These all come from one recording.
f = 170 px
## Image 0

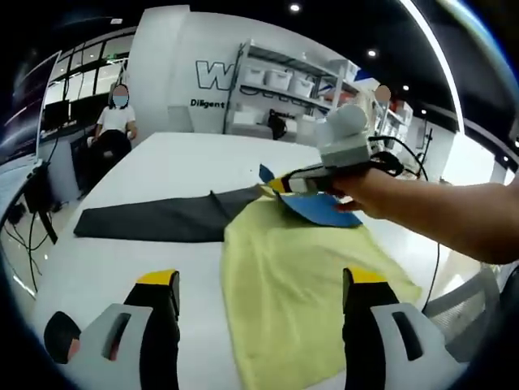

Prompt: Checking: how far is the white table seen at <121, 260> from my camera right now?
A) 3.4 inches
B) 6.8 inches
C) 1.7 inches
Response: B) 6.8 inches

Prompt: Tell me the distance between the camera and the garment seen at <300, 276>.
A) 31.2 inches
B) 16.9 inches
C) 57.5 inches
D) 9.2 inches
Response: D) 9.2 inches

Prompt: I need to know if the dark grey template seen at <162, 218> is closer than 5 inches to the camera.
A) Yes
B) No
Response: B) No

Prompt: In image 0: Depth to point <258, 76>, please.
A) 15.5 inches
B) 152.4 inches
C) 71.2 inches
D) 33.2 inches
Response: C) 71.2 inches

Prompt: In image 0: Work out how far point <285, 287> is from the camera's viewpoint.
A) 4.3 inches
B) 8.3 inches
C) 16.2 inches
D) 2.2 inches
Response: B) 8.3 inches

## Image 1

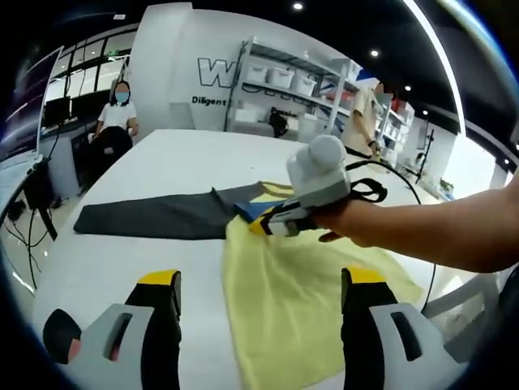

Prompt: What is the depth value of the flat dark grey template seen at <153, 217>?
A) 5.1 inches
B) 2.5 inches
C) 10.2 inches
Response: C) 10.2 inches

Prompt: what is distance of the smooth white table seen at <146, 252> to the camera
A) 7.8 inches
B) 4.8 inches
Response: A) 7.8 inches

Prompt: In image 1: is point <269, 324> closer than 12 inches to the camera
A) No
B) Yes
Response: B) Yes

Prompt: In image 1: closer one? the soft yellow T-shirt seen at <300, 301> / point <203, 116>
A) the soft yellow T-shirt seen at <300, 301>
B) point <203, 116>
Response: A) the soft yellow T-shirt seen at <300, 301>

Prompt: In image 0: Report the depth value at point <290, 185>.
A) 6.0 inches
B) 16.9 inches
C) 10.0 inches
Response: C) 10.0 inches

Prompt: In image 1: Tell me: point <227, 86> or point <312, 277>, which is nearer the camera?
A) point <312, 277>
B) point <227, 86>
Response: A) point <312, 277>

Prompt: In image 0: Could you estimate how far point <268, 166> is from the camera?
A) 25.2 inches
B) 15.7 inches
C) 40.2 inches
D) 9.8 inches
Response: A) 25.2 inches

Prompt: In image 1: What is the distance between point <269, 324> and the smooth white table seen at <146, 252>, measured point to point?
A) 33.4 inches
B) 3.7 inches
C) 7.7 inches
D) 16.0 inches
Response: C) 7.7 inches

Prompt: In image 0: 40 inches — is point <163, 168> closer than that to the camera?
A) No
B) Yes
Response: B) Yes

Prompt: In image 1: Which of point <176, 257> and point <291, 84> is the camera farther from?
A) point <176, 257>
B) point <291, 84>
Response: B) point <291, 84>

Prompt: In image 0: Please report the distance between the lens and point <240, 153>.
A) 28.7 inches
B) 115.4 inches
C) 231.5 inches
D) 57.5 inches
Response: A) 28.7 inches

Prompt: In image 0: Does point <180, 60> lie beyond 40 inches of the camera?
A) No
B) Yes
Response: B) Yes

